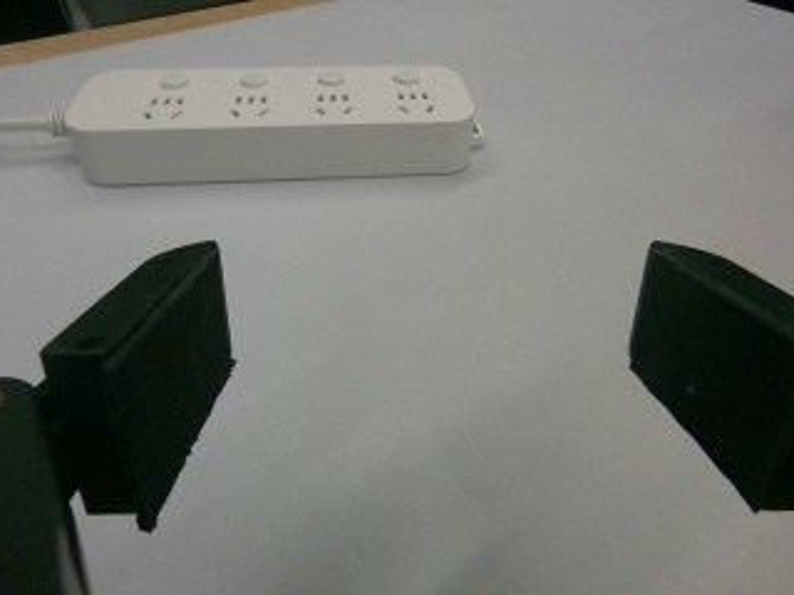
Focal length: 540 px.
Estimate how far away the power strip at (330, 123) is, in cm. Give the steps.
True size ≈ 19.8 cm
Edge pixels: (65, 129), (474, 120)
Size in pixels = sqrt((474 - 65)^2 + (129 - 120)^2) = 409 px
Depth = focal length * true size / size in pixels = 540 * 19.8 / 409 = 26.1 cm
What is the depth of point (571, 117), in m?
0.346
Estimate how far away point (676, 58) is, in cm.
42.4
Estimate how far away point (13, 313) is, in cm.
21.3
